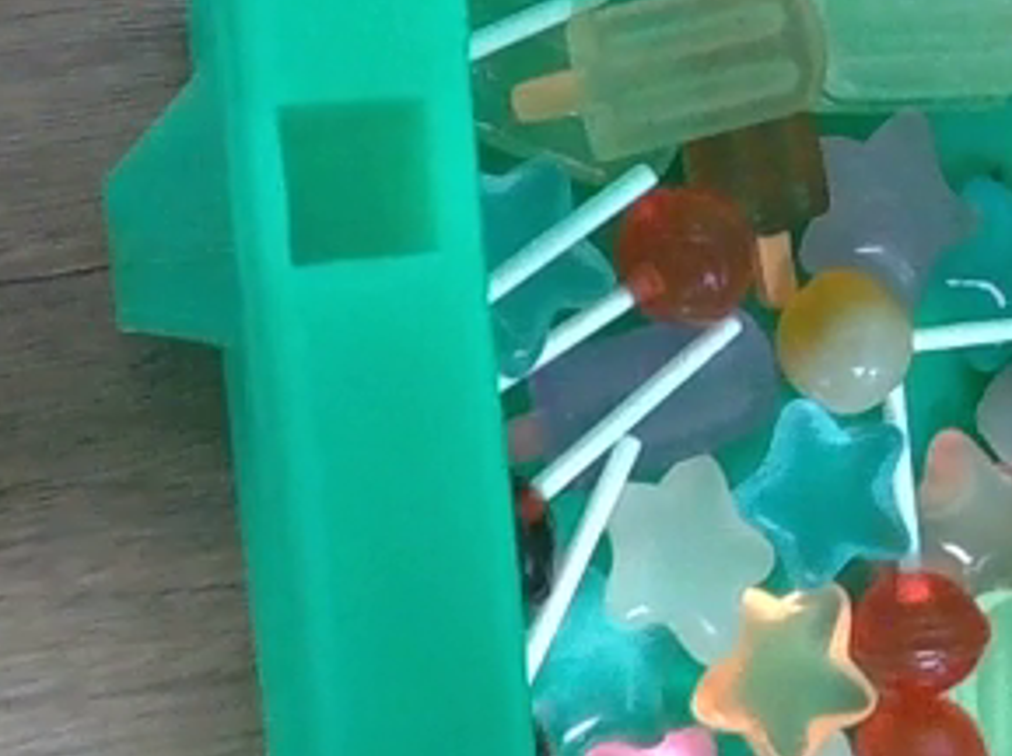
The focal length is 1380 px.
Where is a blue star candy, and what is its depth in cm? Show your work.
Pixel: (821, 491)
Edge pixels: (818, 406), (825, 581)
Size in pixels = sqrt((825 - 818)^2 + (581 - 406)^2) = 175 px
Real size ≈ 1.9 cm
Depth = focal length * real size / size in pixels = 1380 * 1.9 / 175 = 15.0 cm
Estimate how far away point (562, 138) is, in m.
0.139
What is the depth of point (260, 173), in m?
0.065
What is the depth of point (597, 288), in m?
0.142
